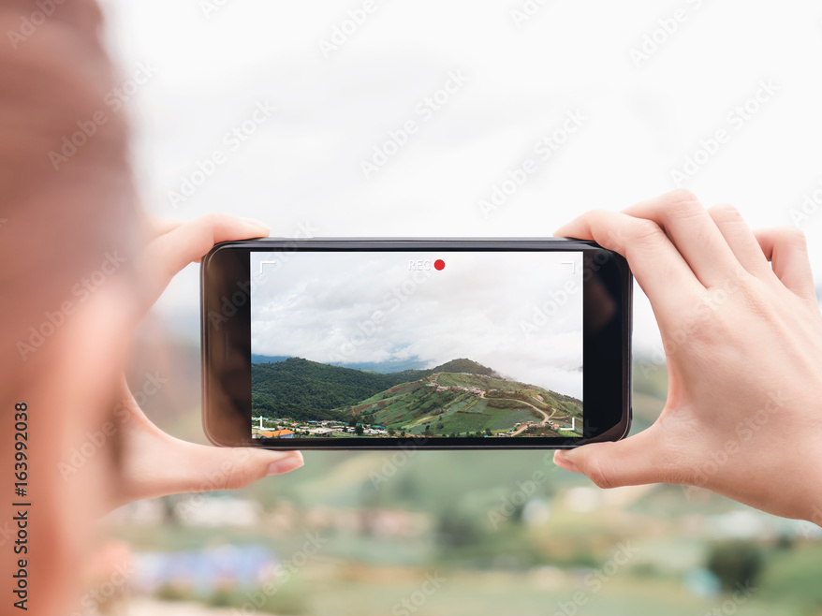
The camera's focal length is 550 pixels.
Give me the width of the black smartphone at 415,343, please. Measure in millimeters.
66 millimetres
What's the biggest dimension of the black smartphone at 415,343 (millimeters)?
139 millimetres
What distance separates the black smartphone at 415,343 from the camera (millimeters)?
181 millimetres
